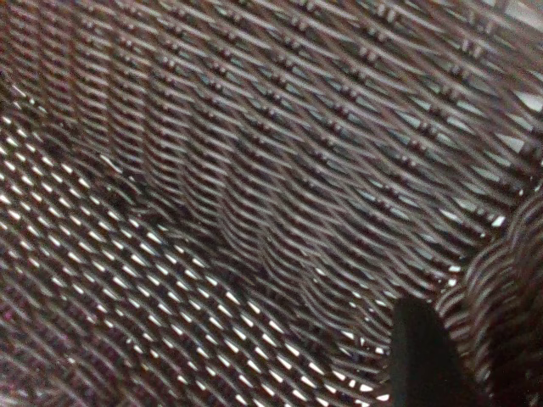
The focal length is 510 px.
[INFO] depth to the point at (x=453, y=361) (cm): 10
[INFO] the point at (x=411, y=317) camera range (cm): 11
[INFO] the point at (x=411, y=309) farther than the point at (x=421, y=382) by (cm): 3
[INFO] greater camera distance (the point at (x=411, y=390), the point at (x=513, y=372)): point at (x=513, y=372)
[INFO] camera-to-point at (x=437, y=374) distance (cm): 9
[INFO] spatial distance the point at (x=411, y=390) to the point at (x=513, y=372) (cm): 5
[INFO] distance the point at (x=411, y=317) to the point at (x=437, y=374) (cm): 2
